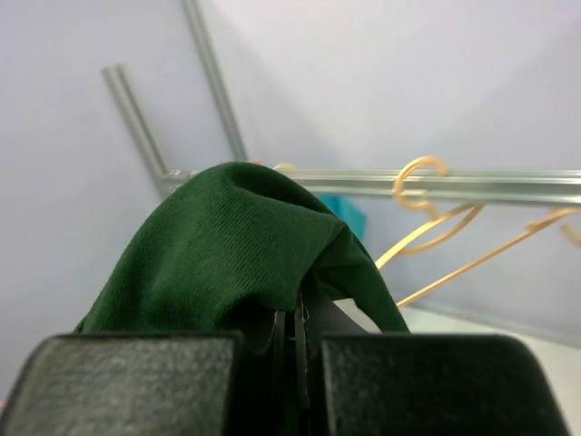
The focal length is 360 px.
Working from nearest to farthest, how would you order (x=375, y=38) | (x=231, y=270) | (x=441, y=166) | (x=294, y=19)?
1. (x=231, y=270)
2. (x=441, y=166)
3. (x=375, y=38)
4. (x=294, y=19)

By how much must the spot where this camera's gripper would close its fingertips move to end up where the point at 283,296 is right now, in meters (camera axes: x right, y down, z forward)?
(-0.001, 0.000, -0.057)

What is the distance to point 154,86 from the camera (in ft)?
2.634

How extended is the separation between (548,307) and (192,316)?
34.58 inches

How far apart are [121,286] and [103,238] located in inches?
30.34

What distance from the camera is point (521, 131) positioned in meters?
0.606

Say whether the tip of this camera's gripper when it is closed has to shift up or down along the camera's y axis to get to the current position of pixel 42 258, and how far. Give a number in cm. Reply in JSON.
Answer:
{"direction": "down", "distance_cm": 5.1}

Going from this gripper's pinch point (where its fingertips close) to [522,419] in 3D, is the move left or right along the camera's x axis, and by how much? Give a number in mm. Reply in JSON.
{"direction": "right", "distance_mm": 21}

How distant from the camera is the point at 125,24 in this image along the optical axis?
72.9 centimetres

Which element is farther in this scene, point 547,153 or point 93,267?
point 93,267

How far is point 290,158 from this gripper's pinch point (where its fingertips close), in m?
0.830

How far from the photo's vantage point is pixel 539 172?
35.6 centimetres

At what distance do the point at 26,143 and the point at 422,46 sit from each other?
2.384 ft

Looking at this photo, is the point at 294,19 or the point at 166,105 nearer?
the point at 294,19

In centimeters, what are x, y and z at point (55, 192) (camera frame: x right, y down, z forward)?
(-45.9, -5.8, 67.8)

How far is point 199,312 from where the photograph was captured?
0.287ft

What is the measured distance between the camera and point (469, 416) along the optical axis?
0.030m

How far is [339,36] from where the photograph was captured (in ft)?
2.309

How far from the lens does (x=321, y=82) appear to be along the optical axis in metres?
0.781

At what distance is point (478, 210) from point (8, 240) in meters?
0.768

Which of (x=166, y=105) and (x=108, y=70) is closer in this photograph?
(x=108, y=70)

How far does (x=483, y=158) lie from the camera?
66.7 centimetres

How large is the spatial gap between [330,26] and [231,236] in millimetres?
732

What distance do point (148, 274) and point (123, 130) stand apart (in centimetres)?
77.5

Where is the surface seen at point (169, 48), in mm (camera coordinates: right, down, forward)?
(-289, -402, 817)

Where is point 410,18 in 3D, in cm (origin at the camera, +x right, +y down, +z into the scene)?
(20.4, -35.5, 61.6)

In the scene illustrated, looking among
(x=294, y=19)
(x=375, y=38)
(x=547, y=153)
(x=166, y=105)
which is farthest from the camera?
(x=166, y=105)
